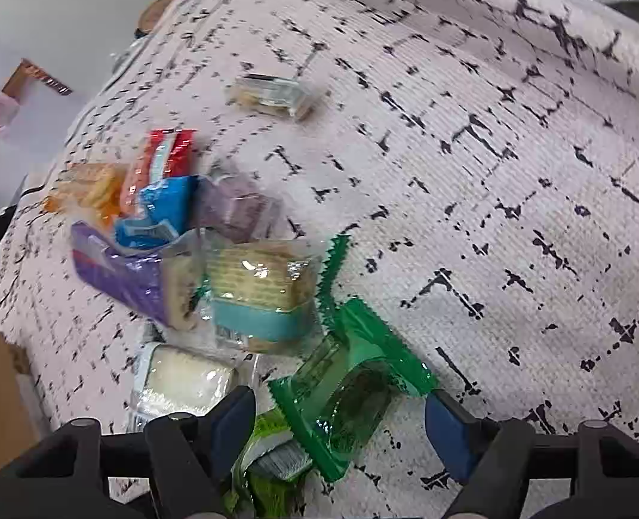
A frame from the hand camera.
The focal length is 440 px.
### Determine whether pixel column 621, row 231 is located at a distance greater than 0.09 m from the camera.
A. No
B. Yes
B.

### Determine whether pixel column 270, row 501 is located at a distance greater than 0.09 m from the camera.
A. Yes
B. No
A.

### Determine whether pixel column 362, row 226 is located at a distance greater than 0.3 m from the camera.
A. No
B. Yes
A.

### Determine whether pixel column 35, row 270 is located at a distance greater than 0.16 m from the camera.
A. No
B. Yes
B.

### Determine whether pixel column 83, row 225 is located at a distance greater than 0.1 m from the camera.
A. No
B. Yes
B.

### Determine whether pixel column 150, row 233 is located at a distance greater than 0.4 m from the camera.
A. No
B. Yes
A.

